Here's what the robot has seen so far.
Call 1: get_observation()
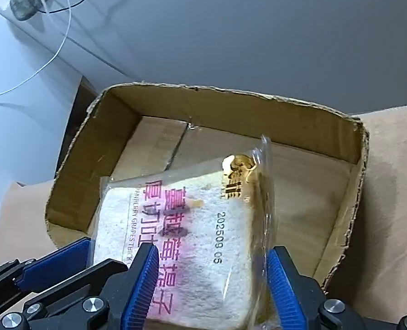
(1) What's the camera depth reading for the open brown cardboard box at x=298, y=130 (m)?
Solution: 0.196 m
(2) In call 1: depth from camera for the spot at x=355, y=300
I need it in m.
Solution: 0.161 m
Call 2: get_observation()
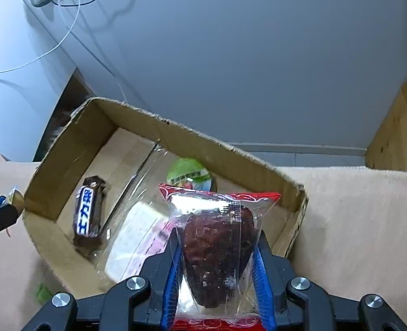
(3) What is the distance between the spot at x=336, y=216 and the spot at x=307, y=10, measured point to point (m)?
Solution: 0.440 m
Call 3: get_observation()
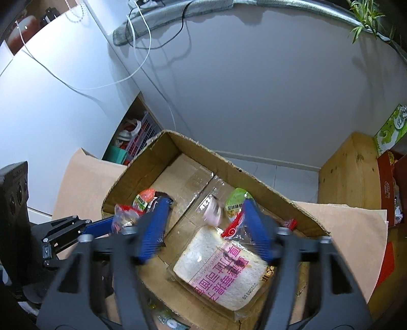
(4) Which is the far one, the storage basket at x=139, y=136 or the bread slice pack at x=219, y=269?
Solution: The storage basket
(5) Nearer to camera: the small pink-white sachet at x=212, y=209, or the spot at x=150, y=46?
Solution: The small pink-white sachet at x=212, y=209
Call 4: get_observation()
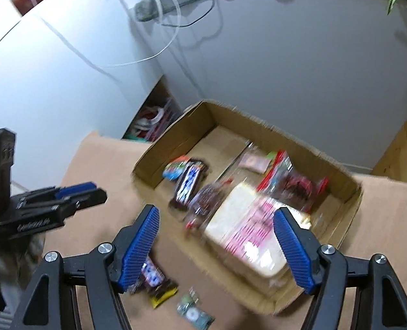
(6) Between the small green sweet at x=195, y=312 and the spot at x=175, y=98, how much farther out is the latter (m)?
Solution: 0.661 m
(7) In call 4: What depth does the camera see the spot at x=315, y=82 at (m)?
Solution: 0.508 m
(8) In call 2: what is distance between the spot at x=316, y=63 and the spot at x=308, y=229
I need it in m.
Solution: 0.499 m
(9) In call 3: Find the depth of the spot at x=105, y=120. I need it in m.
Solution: 0.486 m
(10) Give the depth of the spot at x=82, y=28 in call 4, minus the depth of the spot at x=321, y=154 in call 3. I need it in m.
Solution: -0.268 m
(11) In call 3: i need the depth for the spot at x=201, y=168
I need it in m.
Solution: 0.238 m
